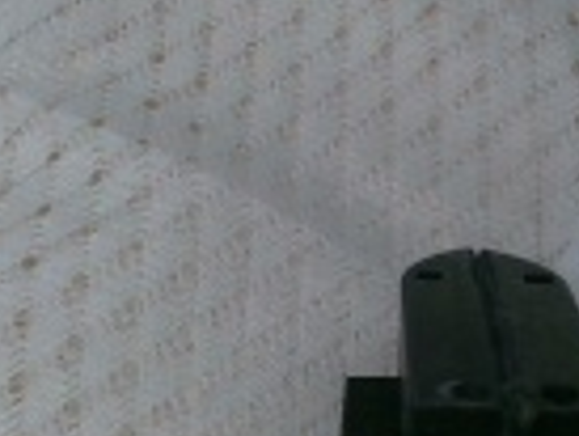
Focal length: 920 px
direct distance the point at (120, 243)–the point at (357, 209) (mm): 40
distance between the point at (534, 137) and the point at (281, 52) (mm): 47
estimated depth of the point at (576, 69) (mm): 154
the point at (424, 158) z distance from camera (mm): 155
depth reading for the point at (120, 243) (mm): 157
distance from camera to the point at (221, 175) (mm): 160
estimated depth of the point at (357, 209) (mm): 155
